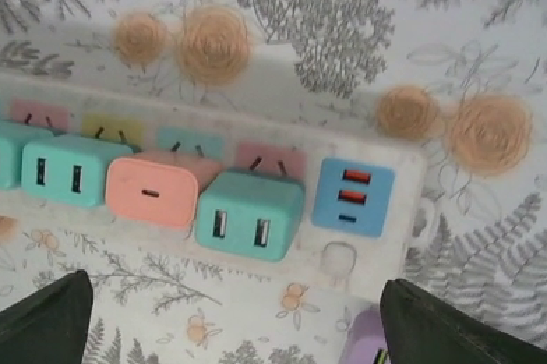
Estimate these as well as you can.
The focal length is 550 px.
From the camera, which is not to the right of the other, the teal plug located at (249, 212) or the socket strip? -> The teal plug
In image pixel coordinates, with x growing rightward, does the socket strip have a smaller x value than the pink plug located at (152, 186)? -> No
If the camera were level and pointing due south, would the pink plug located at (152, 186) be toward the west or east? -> East
